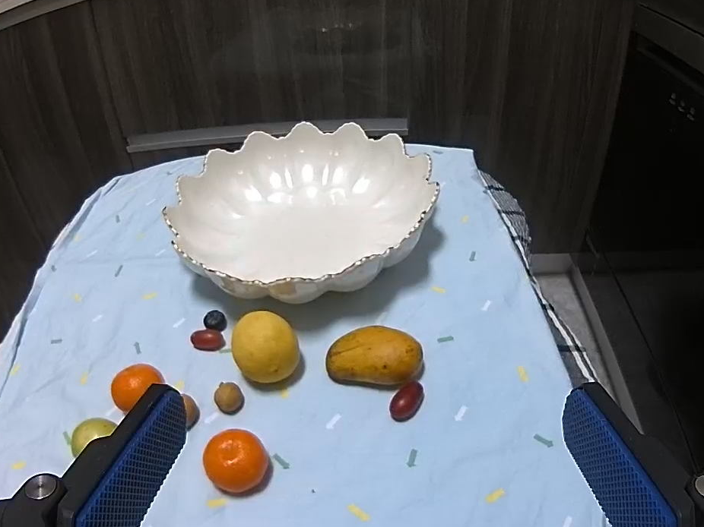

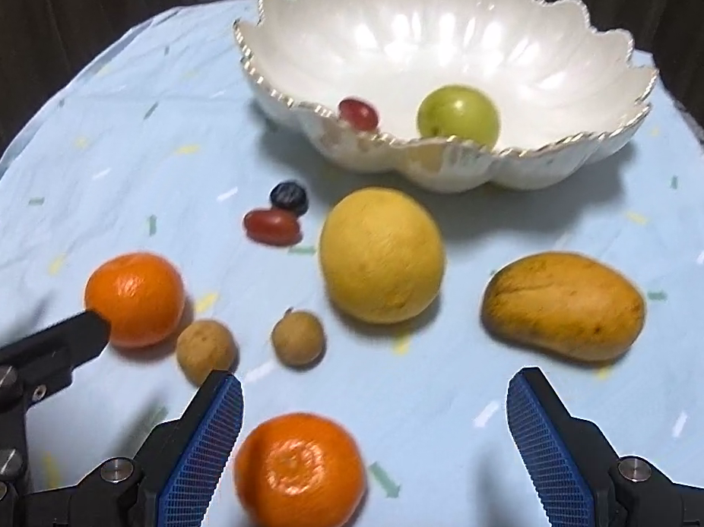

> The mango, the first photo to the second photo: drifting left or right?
right
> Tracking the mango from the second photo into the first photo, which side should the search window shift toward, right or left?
left
